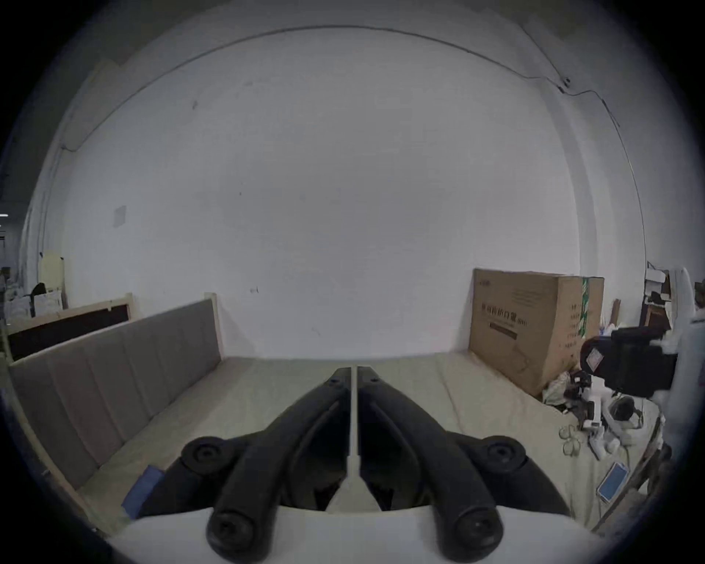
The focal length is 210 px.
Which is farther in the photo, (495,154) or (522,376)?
(495,154)

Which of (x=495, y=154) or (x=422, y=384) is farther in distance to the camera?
(x=495, y=154)

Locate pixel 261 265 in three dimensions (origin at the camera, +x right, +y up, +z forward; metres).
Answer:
(-0.485, 0.093, 1.048)

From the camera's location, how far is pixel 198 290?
3.411 feet

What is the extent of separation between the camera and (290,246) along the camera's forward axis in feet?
3.426

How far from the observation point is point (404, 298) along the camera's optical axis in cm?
109.7

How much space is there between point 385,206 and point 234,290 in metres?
0.943

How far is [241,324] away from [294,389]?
0.528 m

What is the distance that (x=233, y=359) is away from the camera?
1.040 metres

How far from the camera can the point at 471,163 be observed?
102.9cm

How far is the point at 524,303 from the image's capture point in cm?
70.3

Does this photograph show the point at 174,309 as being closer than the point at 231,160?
Yes

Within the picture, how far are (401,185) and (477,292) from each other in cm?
75.0

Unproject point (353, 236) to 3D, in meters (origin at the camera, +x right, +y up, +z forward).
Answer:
(0.005, 0.238, 1.052)

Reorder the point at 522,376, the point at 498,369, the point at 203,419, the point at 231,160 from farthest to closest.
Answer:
the point at 231,160, the point at 498,369, the point at 522,376, the point at 203,419

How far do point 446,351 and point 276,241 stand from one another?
1.160 meters

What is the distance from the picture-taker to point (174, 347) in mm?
640

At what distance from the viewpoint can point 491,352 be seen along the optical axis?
0.909 metres

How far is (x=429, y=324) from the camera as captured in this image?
1119mm

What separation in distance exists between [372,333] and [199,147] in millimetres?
1629

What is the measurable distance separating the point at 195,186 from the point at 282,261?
2.614 feet

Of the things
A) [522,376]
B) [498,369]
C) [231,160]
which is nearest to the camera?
[522,376]

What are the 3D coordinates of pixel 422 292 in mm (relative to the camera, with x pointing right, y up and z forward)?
(382, -51, 1098)
